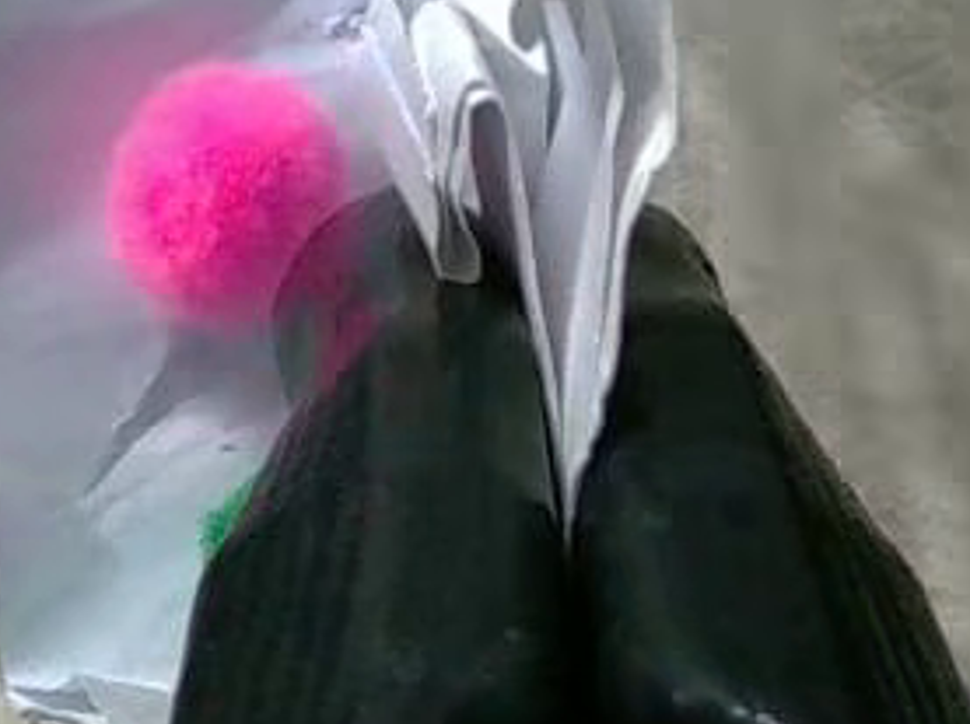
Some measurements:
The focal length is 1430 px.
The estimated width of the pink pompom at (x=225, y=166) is 1.7 centimeters.
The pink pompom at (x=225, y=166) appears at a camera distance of 10.8 centimeters.
